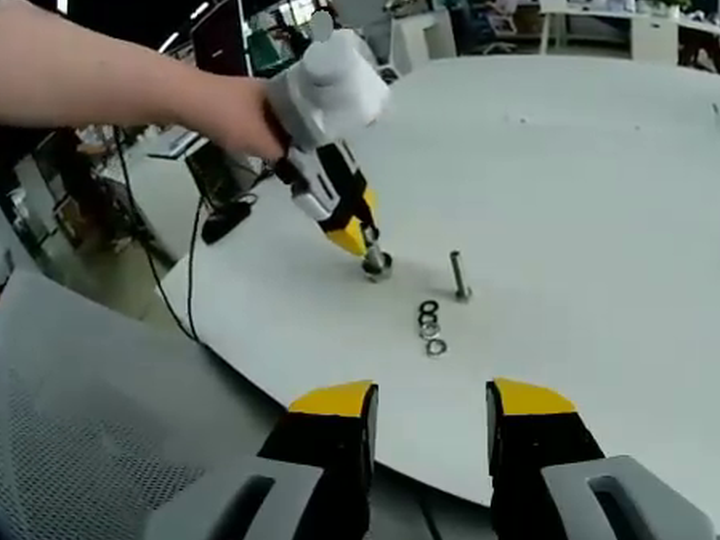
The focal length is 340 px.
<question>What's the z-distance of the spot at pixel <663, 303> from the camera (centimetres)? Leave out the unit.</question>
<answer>22.0</answer>
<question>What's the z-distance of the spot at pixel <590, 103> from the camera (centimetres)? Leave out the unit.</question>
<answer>51.5</answer>
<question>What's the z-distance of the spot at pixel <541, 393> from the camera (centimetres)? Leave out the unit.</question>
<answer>8.8</answer>
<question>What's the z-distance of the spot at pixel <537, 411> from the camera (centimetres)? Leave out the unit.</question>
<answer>8.1</answer>
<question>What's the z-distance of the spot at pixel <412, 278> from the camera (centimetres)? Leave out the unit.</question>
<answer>36.5</answer>
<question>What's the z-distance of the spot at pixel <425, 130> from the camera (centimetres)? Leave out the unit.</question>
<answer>62.6</answer>
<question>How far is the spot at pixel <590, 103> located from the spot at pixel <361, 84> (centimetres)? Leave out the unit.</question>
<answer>60.1</answer>
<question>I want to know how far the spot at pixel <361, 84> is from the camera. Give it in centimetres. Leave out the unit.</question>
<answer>20.3</answer>
